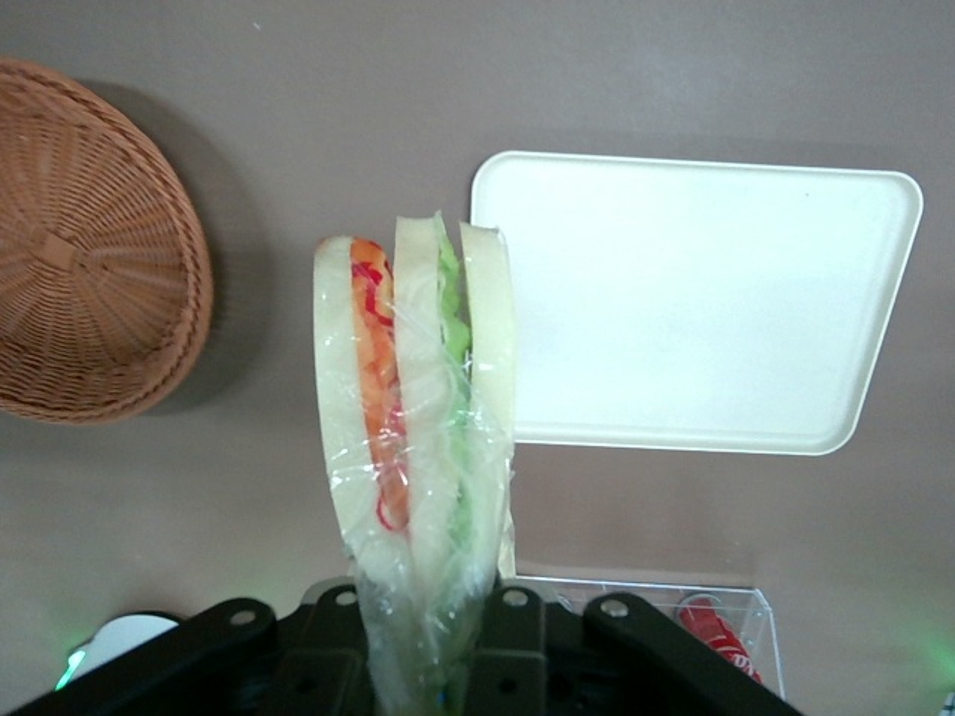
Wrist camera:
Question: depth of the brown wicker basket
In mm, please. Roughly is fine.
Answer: 501 mm

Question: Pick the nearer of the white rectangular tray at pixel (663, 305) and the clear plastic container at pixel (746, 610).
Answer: the white rectangular tray

